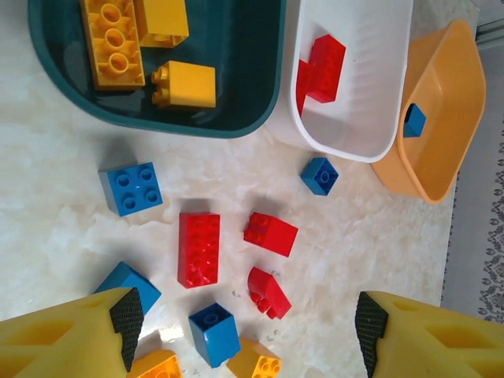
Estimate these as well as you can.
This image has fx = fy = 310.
Which half of the photo, left or right, would you crop off to get rid of the orange-yellow lego at pixel (109, 19)?
[a] left [b] right

[a] left

Seen from the camera, to align the gripper with the orange-yellow lego at pixel (109, 19), should I move the orange-yellow lego at pixel (109, 19) right or left?
[a] left [b] right

[b] right

